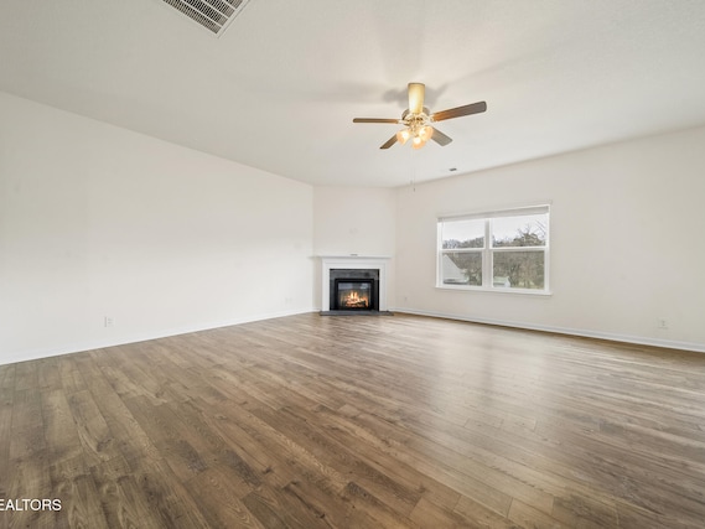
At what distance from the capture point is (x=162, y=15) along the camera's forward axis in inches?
72.9

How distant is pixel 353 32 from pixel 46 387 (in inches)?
149

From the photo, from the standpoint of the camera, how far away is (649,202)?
373cm

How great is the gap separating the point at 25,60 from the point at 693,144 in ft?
23.4

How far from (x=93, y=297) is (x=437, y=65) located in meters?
4.49

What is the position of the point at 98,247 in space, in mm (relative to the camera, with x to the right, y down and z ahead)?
(-3127, -213, 3261)

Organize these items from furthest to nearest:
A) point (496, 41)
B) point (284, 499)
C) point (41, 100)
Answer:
point (41, 100) → point (496, 41) → point (284, 499)

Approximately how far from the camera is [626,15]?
6.15 feet

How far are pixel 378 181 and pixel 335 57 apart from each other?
11.5 feet

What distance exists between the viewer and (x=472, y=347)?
11.7 feet

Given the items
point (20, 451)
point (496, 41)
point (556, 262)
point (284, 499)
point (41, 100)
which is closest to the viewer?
point (284, 499)

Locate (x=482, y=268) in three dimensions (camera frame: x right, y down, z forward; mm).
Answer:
(2405, 69, 5143)

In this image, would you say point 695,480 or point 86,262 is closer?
point 695,480

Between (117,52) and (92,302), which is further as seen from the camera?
(92,302)

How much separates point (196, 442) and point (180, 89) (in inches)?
121

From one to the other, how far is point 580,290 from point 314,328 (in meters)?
4.11

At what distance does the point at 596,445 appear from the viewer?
5.49ft

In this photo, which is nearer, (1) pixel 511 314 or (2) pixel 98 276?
(2) pixel 98 276

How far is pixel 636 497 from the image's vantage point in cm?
130

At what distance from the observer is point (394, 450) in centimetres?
157

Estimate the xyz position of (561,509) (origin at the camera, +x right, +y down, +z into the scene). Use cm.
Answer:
(91, 107, 122)

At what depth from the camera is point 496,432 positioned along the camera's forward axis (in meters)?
1.77

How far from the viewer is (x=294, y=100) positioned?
282cm
